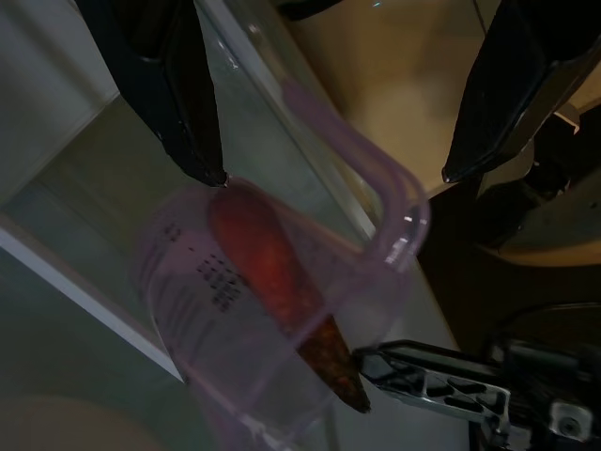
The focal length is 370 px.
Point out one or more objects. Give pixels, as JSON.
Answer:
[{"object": "carrot", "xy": [271, 272]}]

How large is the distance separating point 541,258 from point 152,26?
1.389 ft

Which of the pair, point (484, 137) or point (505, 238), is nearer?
point (484, 137)

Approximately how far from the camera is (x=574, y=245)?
0.337 meters

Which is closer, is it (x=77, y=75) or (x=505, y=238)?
(x=77, y=75)

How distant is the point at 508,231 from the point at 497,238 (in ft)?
0.057

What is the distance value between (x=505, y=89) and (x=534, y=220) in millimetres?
397

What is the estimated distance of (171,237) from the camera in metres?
0.152

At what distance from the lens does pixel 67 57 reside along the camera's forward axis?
0.983 feet

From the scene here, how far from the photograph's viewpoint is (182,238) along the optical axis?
0.497ft

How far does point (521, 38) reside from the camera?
2.73 inches

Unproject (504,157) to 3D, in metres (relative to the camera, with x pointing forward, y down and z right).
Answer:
(0.086, -0.017, 0.048)

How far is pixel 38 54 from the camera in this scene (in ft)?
0.975

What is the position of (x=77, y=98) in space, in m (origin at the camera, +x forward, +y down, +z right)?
(0.316, -0.115, -0.190)

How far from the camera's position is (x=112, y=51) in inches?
2.56

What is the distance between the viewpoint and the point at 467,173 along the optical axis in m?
0.097

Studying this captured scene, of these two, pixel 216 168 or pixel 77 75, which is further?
pixel 77 75

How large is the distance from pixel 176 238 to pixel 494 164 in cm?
11.7
